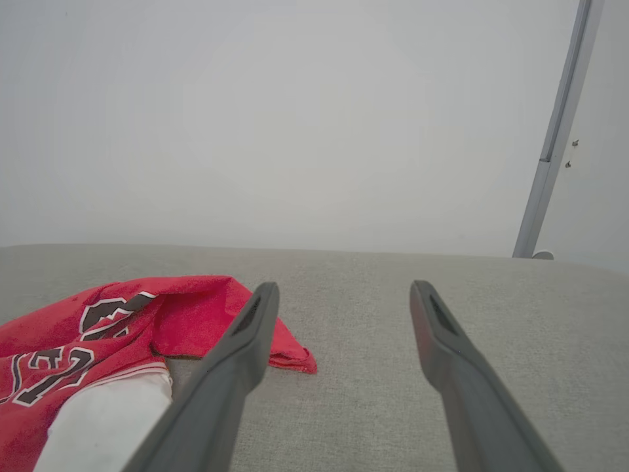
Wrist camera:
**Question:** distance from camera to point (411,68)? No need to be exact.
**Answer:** 0.51 m

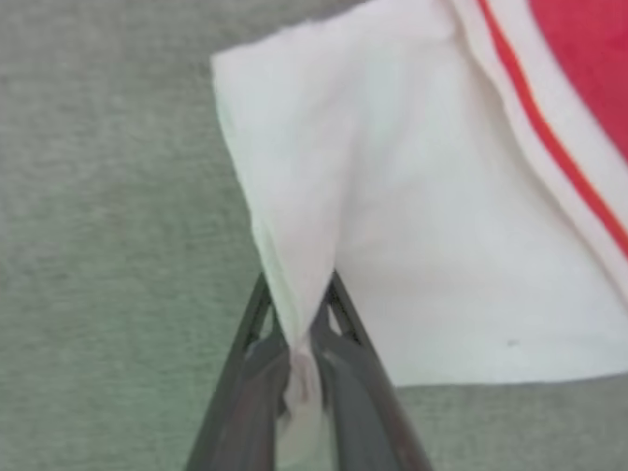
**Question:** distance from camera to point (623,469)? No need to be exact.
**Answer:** 0.13 m

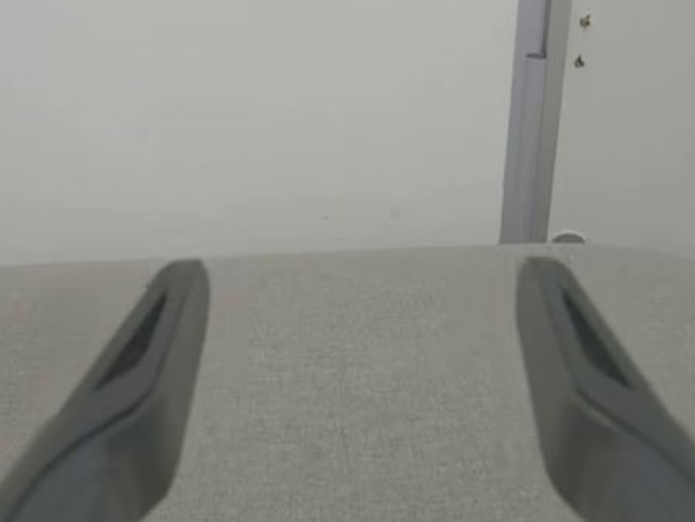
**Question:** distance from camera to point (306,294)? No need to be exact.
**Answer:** 0.47 m

